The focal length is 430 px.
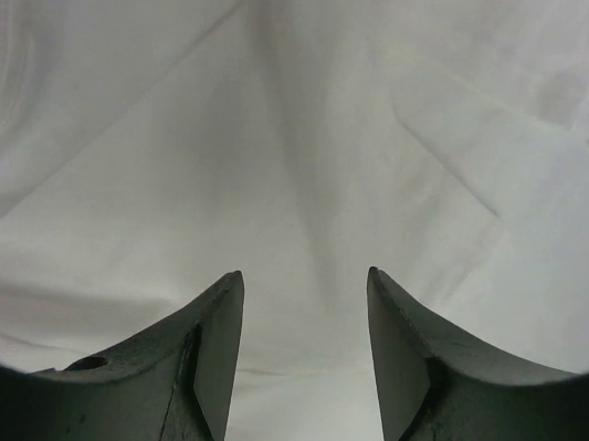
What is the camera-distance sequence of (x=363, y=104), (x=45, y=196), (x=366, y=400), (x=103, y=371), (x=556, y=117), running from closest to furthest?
(x=103, y=371), (x=45, y=196), (x=363, y=104), (x=556, y=117), (x=366, y=400)

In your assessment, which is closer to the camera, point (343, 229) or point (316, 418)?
point (343, 229)

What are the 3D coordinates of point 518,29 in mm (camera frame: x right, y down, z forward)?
(102, -87, 194)

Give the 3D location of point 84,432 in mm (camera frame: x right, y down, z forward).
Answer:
(-25, 25, 50)

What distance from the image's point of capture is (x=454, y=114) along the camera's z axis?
19.9cm

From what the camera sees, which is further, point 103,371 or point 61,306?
point 61,306

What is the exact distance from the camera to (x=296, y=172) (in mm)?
188

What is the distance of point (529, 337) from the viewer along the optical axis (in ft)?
0.845

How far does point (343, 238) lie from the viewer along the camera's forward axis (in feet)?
0.666

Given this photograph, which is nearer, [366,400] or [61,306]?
[61,306]

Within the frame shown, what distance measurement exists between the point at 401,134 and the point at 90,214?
0.136 meters

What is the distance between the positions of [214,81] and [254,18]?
2.8 cm

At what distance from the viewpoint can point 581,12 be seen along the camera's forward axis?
200 mm

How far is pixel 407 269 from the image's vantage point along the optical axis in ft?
0.716

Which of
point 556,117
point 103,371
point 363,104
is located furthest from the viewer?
point 556,117

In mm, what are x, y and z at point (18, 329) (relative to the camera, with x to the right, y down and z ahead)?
(-112, 45, 177)

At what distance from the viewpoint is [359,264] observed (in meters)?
0.210

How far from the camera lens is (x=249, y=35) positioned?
6.54 inches

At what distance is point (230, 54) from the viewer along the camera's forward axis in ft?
0.545

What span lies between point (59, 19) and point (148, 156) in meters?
0.053

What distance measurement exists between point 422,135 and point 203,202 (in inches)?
4.05

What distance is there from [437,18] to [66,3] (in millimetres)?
142

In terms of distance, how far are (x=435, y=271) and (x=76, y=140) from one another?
17.5cm
